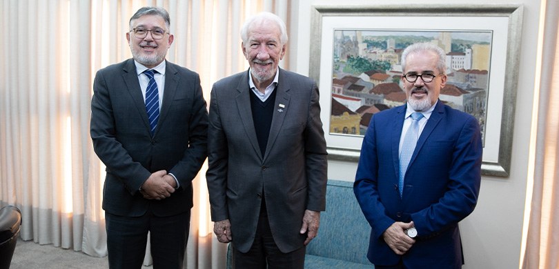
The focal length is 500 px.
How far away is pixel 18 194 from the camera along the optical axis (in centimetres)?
448

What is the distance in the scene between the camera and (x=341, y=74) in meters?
3.39

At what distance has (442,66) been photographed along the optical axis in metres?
2.07

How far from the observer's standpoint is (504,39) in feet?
9.70

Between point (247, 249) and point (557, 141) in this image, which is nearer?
point (247, 249)

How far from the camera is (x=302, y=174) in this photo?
2.22m

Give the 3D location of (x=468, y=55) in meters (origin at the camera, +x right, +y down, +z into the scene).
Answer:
(1.15, -0.48, 3.05)

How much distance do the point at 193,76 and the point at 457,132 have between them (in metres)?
1.33

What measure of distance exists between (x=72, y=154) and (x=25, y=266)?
93 cm

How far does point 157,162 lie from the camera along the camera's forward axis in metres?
2.47

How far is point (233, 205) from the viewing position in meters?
2.18

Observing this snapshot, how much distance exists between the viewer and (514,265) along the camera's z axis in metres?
3.11

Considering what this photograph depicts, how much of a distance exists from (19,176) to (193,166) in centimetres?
273

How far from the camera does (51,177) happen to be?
4.32 meters

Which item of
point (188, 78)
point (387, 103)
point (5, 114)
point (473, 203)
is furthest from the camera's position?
point (5, 114)

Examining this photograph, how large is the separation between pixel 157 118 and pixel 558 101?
208 centimetres

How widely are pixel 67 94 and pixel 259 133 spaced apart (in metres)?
2.66

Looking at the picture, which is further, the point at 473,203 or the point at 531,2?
the point at 531,2

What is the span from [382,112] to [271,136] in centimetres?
53

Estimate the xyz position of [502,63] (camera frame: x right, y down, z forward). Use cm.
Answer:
(133, -42, 298)

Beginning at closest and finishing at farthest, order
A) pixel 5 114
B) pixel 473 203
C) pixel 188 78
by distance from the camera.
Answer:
pixel 473 203, pixel 188 78, pixel 5 114

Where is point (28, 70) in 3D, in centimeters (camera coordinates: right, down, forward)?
(-215, -55, 429)

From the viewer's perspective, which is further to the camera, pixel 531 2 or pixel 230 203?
pixel 531 2
